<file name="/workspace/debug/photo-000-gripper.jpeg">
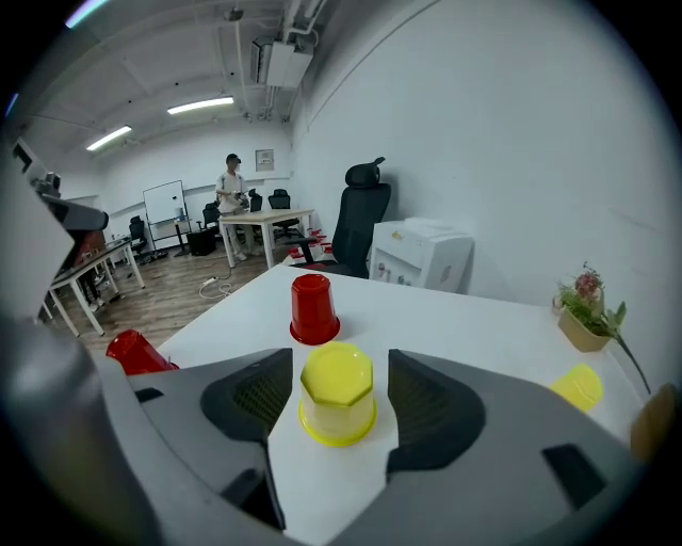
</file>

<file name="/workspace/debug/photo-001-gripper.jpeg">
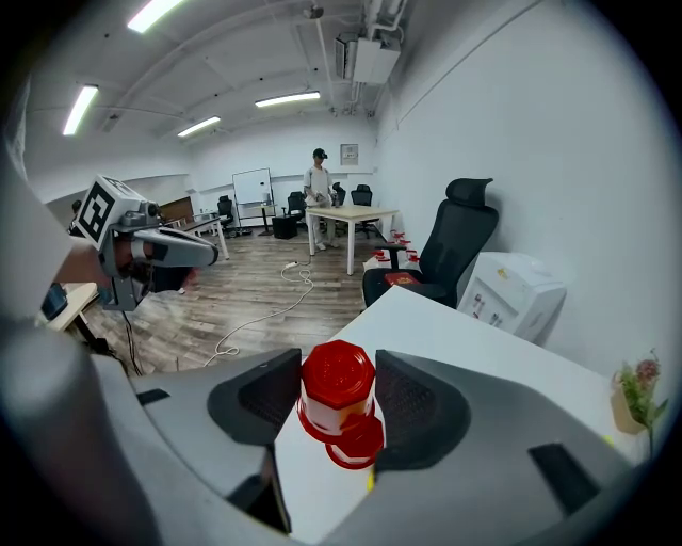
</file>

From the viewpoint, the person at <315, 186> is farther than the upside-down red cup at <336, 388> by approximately 2303 mm.
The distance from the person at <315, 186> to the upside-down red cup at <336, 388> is 2728 mm.
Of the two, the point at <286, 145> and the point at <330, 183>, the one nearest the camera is the point at <330, 183>.
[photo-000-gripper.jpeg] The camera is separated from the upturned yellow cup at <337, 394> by 77 mm.
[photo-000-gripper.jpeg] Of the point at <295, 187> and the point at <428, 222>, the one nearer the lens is the point at <428, 222>.
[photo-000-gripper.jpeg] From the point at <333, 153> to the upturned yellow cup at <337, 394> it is 1988 mm.
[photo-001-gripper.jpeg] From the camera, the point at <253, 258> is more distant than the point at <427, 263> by 1529 mm.
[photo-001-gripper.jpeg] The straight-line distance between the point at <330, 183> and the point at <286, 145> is 2543 mm.
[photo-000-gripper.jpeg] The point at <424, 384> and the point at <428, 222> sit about 662 mm from each other.
